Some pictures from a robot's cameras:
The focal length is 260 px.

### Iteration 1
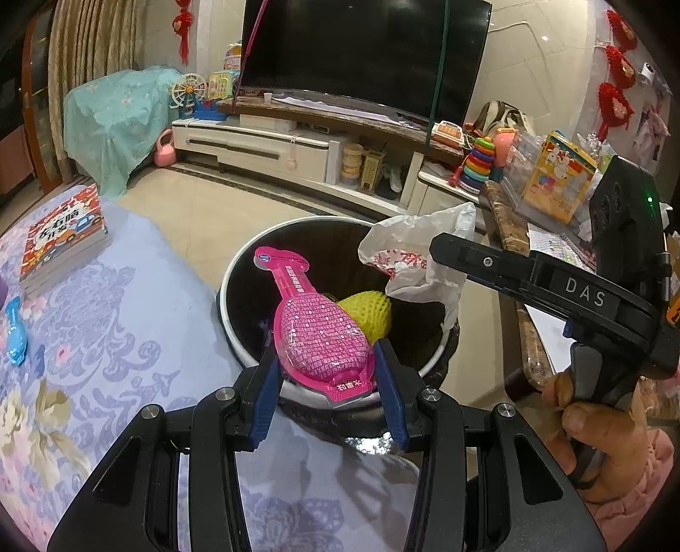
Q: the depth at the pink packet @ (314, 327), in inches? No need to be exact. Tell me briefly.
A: Estimated at 5 inches.

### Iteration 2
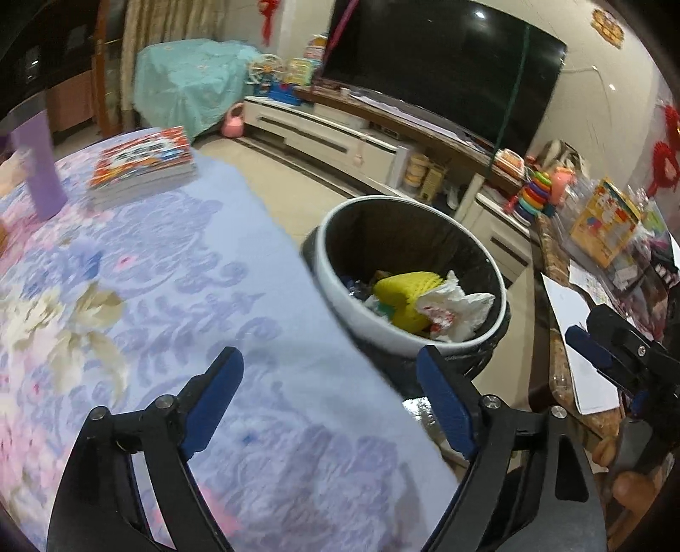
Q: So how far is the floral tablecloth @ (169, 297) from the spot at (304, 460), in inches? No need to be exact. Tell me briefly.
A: About 6 inches.
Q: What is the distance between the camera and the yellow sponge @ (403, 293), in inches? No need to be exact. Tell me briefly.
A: I'd say 11 inches.
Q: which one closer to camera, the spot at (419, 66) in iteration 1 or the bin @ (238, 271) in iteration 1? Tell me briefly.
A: Should be the bin @ (238, 271) in iteration 1.
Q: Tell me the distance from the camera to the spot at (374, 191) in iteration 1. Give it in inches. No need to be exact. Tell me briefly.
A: 46 inches or so.
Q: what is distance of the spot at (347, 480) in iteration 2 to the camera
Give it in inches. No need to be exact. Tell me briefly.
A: Depth: 5 inches.
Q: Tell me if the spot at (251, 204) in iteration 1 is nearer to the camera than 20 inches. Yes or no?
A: no
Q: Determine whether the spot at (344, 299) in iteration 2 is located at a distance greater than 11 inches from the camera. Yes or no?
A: no
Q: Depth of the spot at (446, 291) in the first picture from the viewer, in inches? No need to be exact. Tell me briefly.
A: Approximately 6 inches.
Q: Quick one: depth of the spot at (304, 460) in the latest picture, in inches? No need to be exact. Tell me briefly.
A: Depth: 5 inches.
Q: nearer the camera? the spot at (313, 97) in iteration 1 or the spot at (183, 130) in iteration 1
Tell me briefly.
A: It's the spot at (313, 97) in iteration 1.
